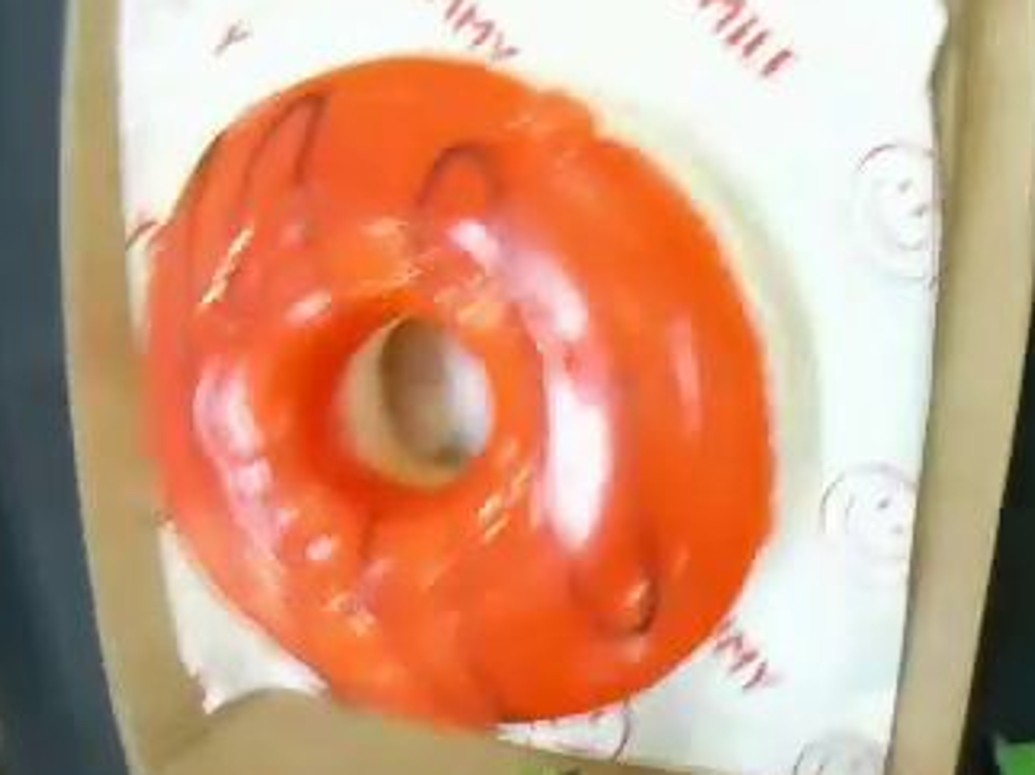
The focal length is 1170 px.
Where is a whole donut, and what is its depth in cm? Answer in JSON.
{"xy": [458, 197], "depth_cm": 13.0}
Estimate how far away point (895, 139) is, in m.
0.142
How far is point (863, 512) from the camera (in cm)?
16.3
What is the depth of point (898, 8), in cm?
13.4
